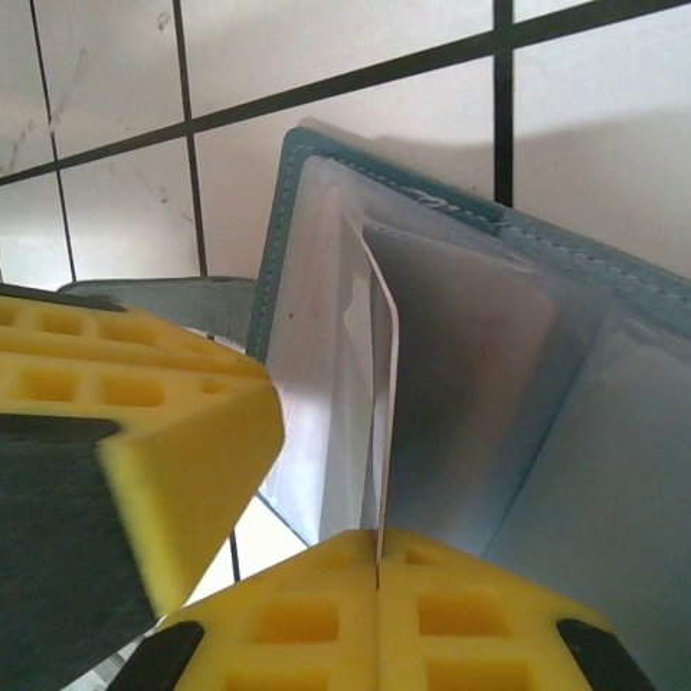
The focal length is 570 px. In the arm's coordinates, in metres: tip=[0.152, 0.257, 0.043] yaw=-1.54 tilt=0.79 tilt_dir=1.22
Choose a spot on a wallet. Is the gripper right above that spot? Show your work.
Wallet: at (506, 389)
Spot straight below the gripper: (461, 509)
Offset right in the picture ≈ 0.009 m
Offset up in the picture ≈ 0.026 m
Picture right, in the arm's axes = (cos(yaw), sin(yaw)) = (cos(-1.54), sin(-1.54)) = (0.031, -1.000)
Picture up, in the arm's axes = (-sin(yaw), cos(yaw)) = (1.000, 0.031)
Move = offset right · picture right + offset up · picture up = 0.009 · (0.031, -1.000) + 0.026 · (1.000, 0.031) = (0.026, -0.008) m
Goal = tip + move = (0.152, 0.257) + (0.026, -0.008) = (0.178, 0.249) m
Length of the move = √(0.026² + (-0.008)²) = 0.027 m
Lined up (within 0.02 m)? 0.027 ≥ 0.02, so no
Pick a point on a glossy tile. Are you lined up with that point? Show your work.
Glossy tile: at (128, 200)
Spot straight below the gripper: (461, 509)
Offset right in the picture ≈ -0.138 m
Offset up in the picture ≈ 0.066 m
Picture right, in the arm's axes = (cos(yaw), sin(yaw)) = (cos(-1.54), sin(-1.54)) = (0.031, -1.000)
Picture up, in the arm's axes = (-sin(yaw), cos(yaw)) = (1.000, 0.031)
Move = offset right · picture right + offset up · picture up = -0.138 · (0.031, -1.000) + 0.066 · (1.000, 0.031) = (0.062, 0.140) m
Goal = tip + move = (0.152, 0.257) + (0.062, 0.140) = (0.214, 0.397) m
Length of the move = √(0.062² + 0.140²) = 0.153 m
Lined up (within 0.02 m)? 0.153 ≥ 0.02, so no
